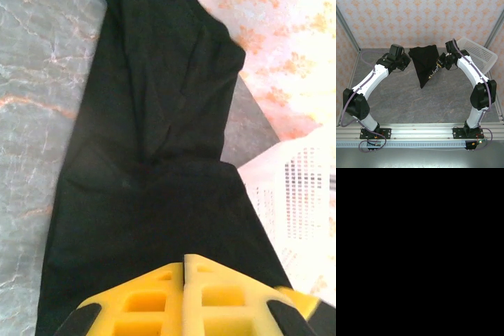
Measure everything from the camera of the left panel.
how far is the surface at (199, 268) from the cloth at (157, 140) in real life
Measure in m. Leave out the unit.
Answer:
0.283
Camera-to-surface at (312, 118) range (m)? Leave out the unit.
Answer:
0.554
Distance from camera: which is greater, the surface at (199, 268) or the cloth at (157, 140)?
Answer:
cloth at (157, 140)
distance the surface at (180, 190) and the shirt at (145, 210)
Measure in m. Leave out the unit.
Answer:
0.052
How far does the shirt at (145, 210) lie from the point of view of this shot (m)? Leave out the unit.
Answer:
0.331
Measure the straight-line distance from the surface at (103, 10) to the surface at (312, 118). Measure in m. Leave out the unit.
Answer:
0.451
How far is the surface at (100, 215) from where the picture was taken (m)? Leave out the unit.
Answer:
0.309
camera-to-surface at (320, 12) minus camera-to-surface at (103, 10) (m)? Leave out the unit.
Answer:
0.048
